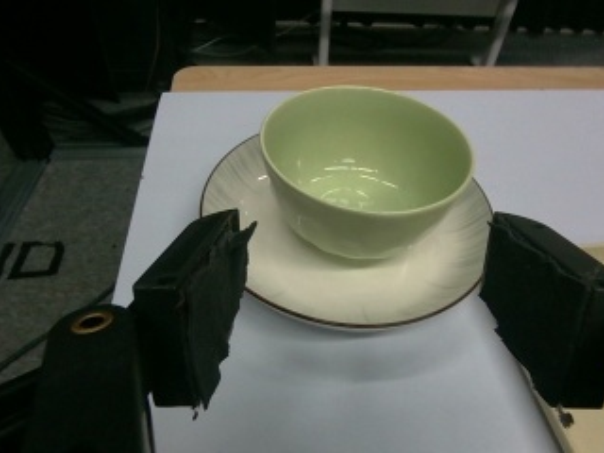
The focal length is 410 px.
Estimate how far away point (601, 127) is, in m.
0.404
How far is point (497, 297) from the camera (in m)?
0.092
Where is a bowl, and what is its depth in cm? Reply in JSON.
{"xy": [367, 170], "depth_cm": 29.8}
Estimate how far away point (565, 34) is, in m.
2.213
